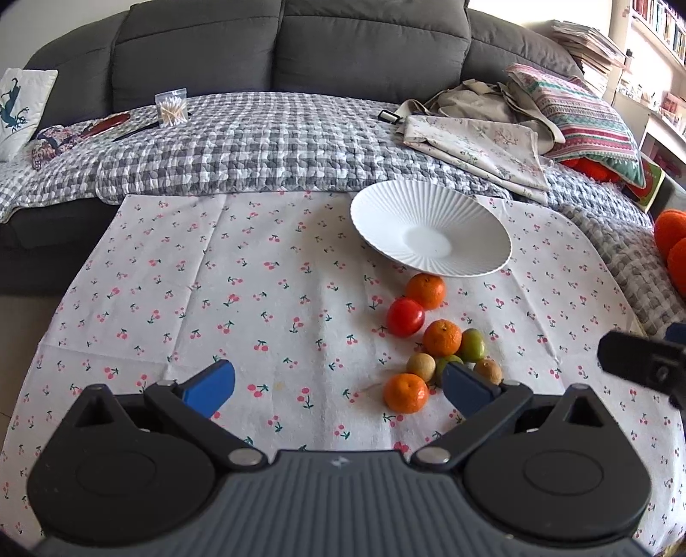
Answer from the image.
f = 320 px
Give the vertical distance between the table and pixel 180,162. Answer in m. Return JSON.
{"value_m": 0.052}
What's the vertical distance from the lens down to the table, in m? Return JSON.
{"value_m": 0.251}
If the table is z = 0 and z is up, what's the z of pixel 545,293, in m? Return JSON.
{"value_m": 0.000}
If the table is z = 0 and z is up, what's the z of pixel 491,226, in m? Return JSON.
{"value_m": 0.032}
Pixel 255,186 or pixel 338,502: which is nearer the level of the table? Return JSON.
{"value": "pixel 255,186"}
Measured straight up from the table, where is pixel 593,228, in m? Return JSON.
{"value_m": 0.046}
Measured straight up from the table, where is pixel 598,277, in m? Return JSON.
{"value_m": 0.021}
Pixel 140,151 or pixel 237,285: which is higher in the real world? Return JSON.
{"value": "pixel 140,151"}
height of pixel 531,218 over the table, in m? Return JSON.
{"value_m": 0.016}
